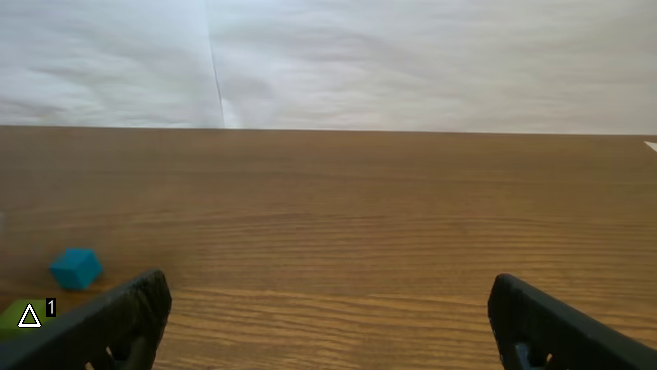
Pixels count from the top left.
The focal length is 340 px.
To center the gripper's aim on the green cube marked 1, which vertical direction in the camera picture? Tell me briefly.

In the picture, down.

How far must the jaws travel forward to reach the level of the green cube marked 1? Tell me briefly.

10.7 cm ahead.

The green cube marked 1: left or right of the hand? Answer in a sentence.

For the green cube marked 1, it's left.

